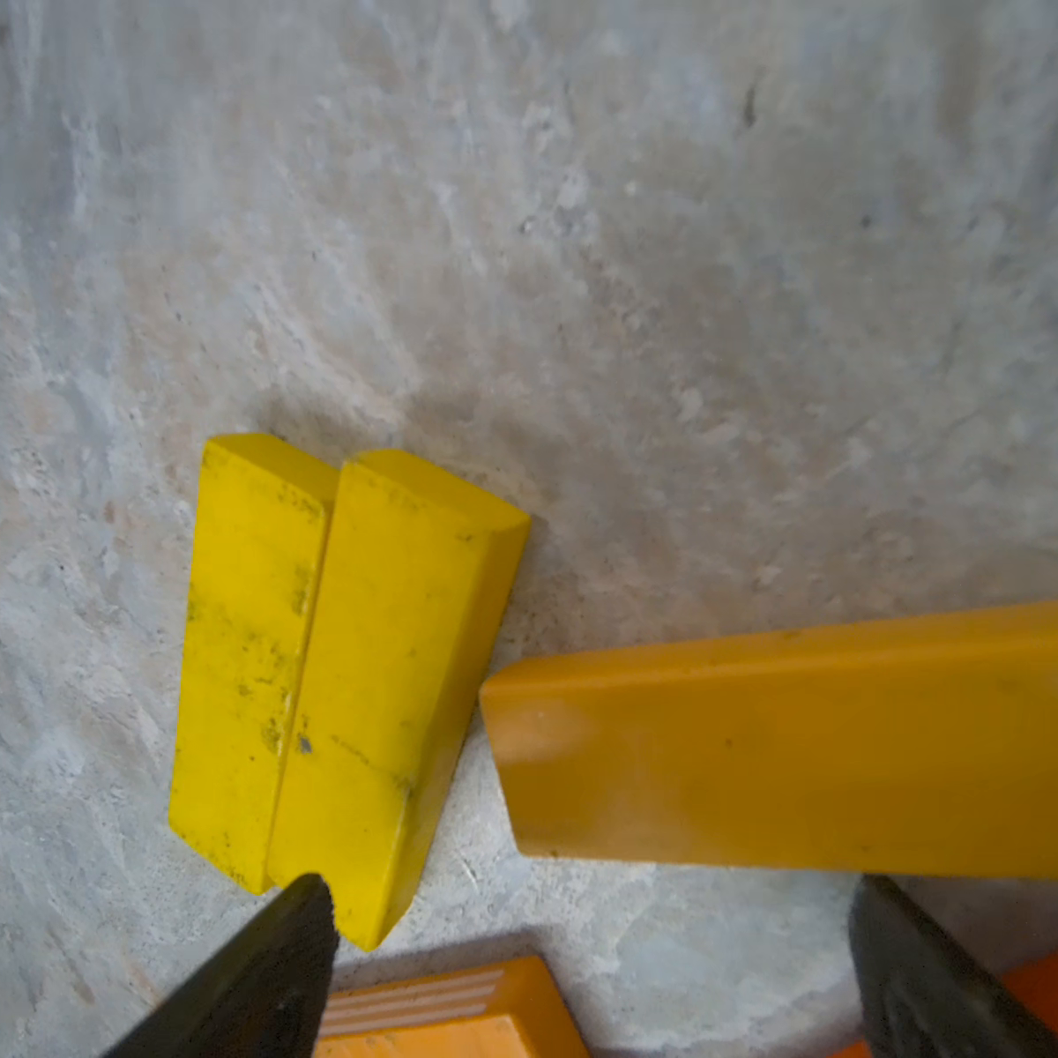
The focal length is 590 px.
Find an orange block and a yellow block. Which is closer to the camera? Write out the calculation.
Orange block: pixel (493, 1011), depth ~ 11.5 cm
Yellow block: pixel (428, 541), depth ~ 9.4 cm
Depths: 9.4 < 11.5
Answer: yellow block
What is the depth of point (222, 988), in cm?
7.0
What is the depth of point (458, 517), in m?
0.092
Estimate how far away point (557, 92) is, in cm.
8.8
